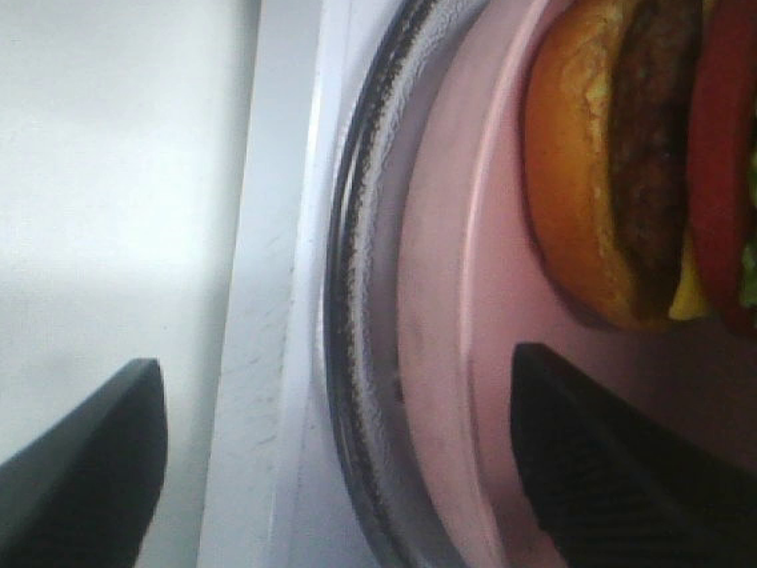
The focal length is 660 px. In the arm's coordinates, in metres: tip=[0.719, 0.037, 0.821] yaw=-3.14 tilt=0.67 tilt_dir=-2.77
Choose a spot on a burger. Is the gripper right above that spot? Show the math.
Burger: at (631, 143)
Where the gripper would land: (154, 305)
Error right in the image ≈ 0.093 m
Error up in the image ≈ 0.046 m
Image right, in the arm's axes = (cos(yaw), sin(yaw)) = (cos(-3.14), sin(-3.14)) = (-1.000, -0.002)
Image up, in the arm's axes = (-sin(yaw), cos(yaw)) = (0.002, -1.000)
Move = error right · image right + error up · image up = 0.093 · (-1.000, -0.002) + 0.046 · (0.002, -1.000) = (-0.093, -0.046) m
New position = tip + move = (0.719, 0.037) + (-0.093, -0.046) = (0.626, -0.009) m
Distance to move = √((-0.093)² + (-0.046)²) = 0.104 m
Lined up (within 0.02 m)? 0.104 ≥ 0.02, so no
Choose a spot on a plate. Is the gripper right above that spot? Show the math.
Plate: at (464, 330)
Where the gripper would land: (154, 305)
Error right in the image ≈ 0.029 m
Error up in the image ≈ 0.008 m, ignoring height (the point only appears below the landing spot because of the viewpoint)
Image right, in the arm's axes = (cos(yaw), sin(yaw)) = (cos(-3.14), sin(-3.14)) = (-1.000, -0.002)
Image up, in the arm's axes = (-sin(yaw), cos(yaw)) = (0.002, -1.000)
Move = error right · image right + error up · image up = 0.029 · (-1.000, -0.002) + 0.008 · (0.002, -1.000) = (-0.029, -0.008) m
New position = tip + move = (0.719, 0.037) + (-0.029, -0.008) = (0.690, 0.029) m
Distance to move = √((-0.029)² + (-0.008)²) = 0.030 m
Lined up (within 0.02 m)? 0.030 ≥ 0.02, so no
